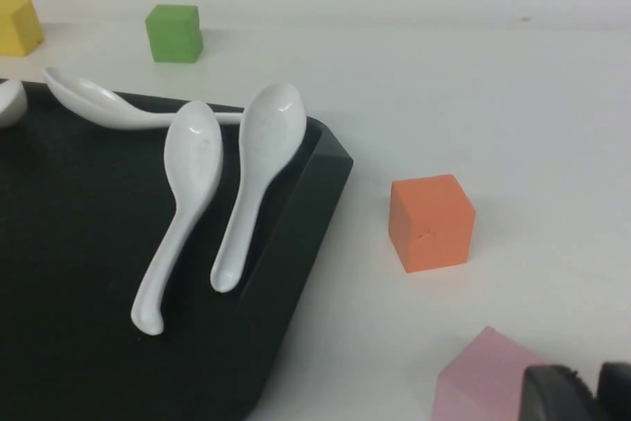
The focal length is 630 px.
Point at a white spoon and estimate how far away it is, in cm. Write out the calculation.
Pixel: (80, 94)
Edge pixels: (46, 84), (160, 128)
Span in pixels = sqrt((160 - 46)**2 + (128 - 84)**2) = 122 px
Actual span ~ 7.7 cm
Distance from the camera = focal length * actual span / span in pixels = 630 * 7.7 / 122 = 39.8 cm
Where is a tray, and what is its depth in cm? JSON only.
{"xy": [40, 405], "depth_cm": 27.4}
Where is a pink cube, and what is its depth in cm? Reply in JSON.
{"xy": [481, 379], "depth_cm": 23.7}
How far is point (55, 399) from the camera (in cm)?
27.7
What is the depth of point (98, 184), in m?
0.39
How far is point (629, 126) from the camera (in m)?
0.43
